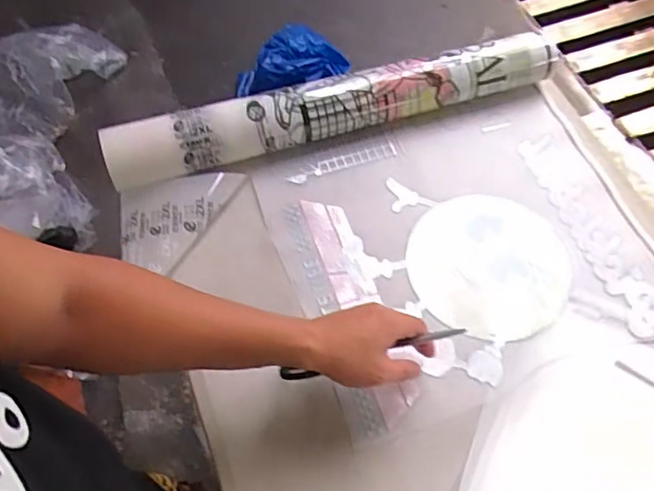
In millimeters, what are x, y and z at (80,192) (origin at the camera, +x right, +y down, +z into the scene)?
(-715, -154, 1637)

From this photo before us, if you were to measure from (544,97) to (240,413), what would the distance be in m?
0.595

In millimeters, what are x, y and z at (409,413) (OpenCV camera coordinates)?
(87, 177, 603)

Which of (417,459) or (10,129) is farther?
(10,129)

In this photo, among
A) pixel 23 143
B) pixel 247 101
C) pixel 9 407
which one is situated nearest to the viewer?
pixel 9 407

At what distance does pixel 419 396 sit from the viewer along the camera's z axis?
609mm

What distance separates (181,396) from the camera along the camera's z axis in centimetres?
132.4

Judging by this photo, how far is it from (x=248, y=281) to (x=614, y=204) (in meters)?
0.486

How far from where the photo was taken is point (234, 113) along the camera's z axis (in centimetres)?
70.8

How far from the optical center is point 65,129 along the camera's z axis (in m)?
1.720

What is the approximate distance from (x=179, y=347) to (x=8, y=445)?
8.67 inches

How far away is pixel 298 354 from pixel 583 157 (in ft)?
1.728

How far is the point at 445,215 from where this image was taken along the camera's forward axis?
28.59 inches

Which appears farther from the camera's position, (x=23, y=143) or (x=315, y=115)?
(x=23, y=143)

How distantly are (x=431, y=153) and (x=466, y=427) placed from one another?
36.2 centimetres

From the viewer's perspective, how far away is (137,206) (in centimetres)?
71.4

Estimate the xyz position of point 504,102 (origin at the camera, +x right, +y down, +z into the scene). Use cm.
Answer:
(24.9, -20.0, 81.1)

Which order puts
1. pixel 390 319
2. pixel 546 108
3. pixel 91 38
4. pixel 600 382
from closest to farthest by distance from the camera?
1. pixel 390 319
2. pixel 600 382
3. pixel 546 108
4. pixel 91 38

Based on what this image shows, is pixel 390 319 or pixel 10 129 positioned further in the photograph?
pixel 10 129

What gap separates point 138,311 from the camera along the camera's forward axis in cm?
44.6

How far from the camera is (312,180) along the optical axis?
0.740m

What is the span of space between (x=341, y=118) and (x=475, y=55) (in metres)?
0.211

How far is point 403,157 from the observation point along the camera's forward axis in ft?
2.547
